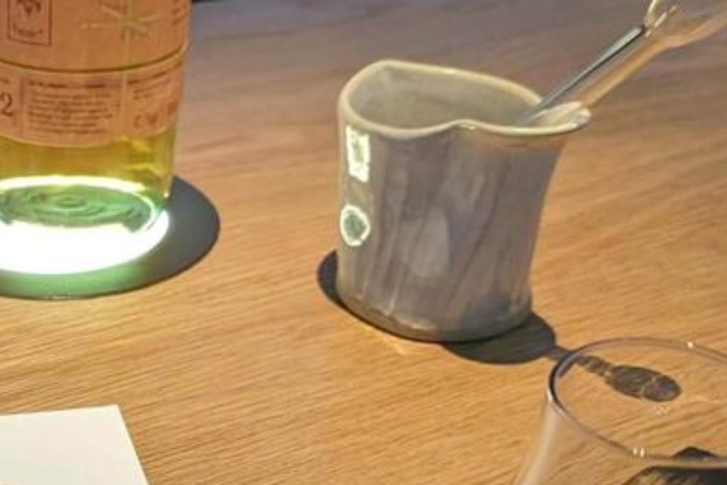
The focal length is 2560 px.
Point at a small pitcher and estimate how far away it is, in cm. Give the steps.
Location: (442, 198)
Edge pixels: (437, 340), (446, 68)
Size in pixels = √((446 − 437)² + (340 − 68)²) = 272 px
Real size ≈ 7.3 cm
Depth = focal length × real size / size in pixels = 2560 × 7.3 / 272 = 68.7 cm
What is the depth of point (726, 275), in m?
0.74
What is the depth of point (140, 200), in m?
0.76
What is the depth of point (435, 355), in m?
0.70
